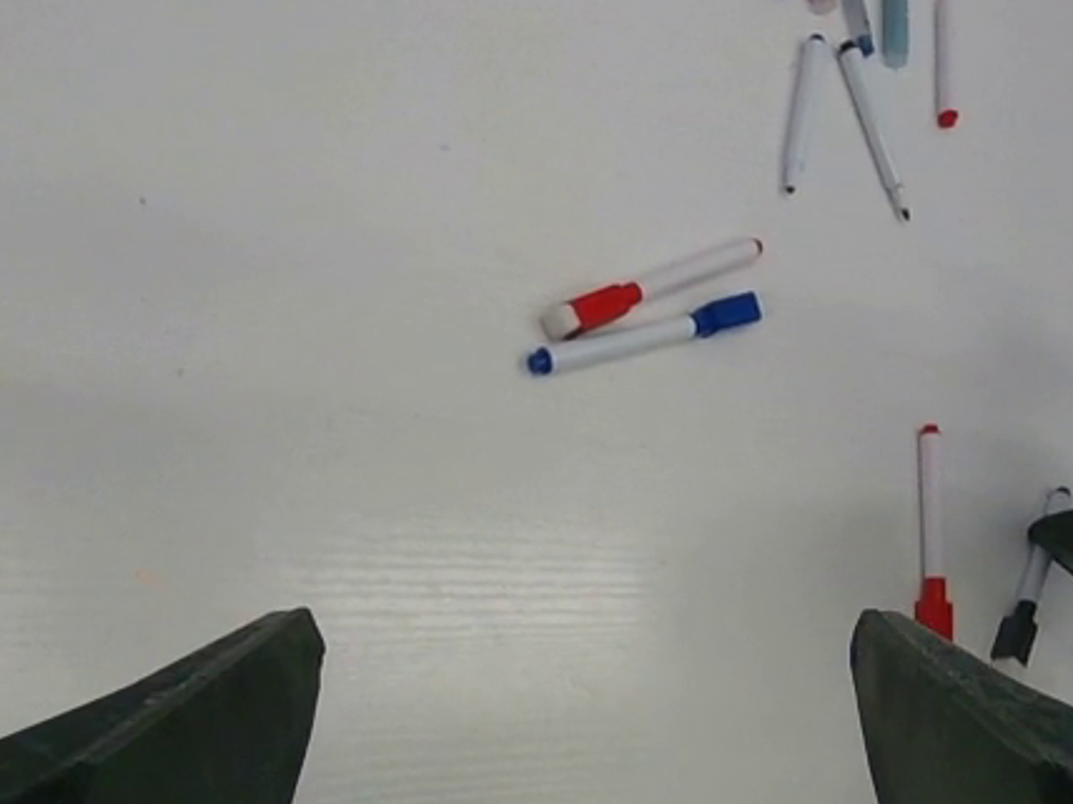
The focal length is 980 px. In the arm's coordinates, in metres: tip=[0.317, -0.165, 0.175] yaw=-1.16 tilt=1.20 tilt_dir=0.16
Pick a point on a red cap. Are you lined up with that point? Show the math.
Red cap: at (936, 589)
Where the gripper would land if lowered straight down: (308, 694)
Offset right in the picture ≈ 0.263 m
Offset up in the picture ≈ 0.051 m
Picture right, in the arm's axes = (cos(yaw), sin(yaw)) = (cos(-1.16), sin(-1.16)) = (0.399, -0.917)
Picture up, in the arm's axes = (-sin(yaw), cos(yaw)) = (0.917, 0.399)
Move = offset right × picture right + offset up × picture up = 0.263 × (0.399, -0.917) + 0.051 × (0.917, 0.399) = (0.152, -0.221) m
Target = tip + move = (0.317, -0.165) + (0.152, -0.221) = (0.469, -0.386) m
Distance to move = √(0.152² + (-0.221)²) = 0.268 m
Lined up (within 0.02 m)? 0.268 ≥ 0.02, so no
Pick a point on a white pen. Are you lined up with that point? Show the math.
White pen: at (853, 63)
Where the gripper would land if lowered straight down: (308, 694)
Offset right in the picture ≈ 0.227 m
Offset up in the picture ≈ 0.297 m
Picture right, in the arm's axes = (cos(yaw), sin(yaw)) = (cos(-1.16), sin(-1.16)) = (0.399, -0.917)
Picture up, in the arm's axes = (-sin(yaw), cos(yaw)) = (0.917, 0.399)
Move = offset right × picture right + offset up × picture up = 0.227 × (0.399, -0.917) + 0.297 × (0.917, 0.399) = (0.363, -0.090) m
Target = tip + move = (0.317, -0.165) + (0.363, -0.090) = (0.680, -0.255) m
Distance to move = √(0.363² + (-0.090)²) = 0.374 m
Lined up (within 0.02 m)? 0.374 ≥ 0.02, so no
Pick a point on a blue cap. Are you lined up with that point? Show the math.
Blue cap: at (743, 309)
Where the gripper would land if lowered straight down: (308, 694)
Offset right in the picture ≈ 0.155 m
Offset up in the picture ≈ 0.152 m
Picture right, in the arm's axes = (cos(yaw), sin(yaw)) = (cos(-1.16), sin(-1.16)) = (0.399, -0.917)
Picture up, in the arm's axes = (-sin(yaw), cos(yaw)) = (0.917, 0.399)
Move = offset right × picture right + offset up × picture up = 0.155 × (0.399, -0.917) + 0.152 × (0.917, 0.399) = (0.201, -0.081) m
Target = tip + move = (0.317, -0.165) + (0.201, -0.081) = (0.518, -0.246) m
Distance to move = √(0.201² + (-0.081)²) = 0.217 m
Lined up (within 0.02 m)? 0.217 ≥ 0.02, so no
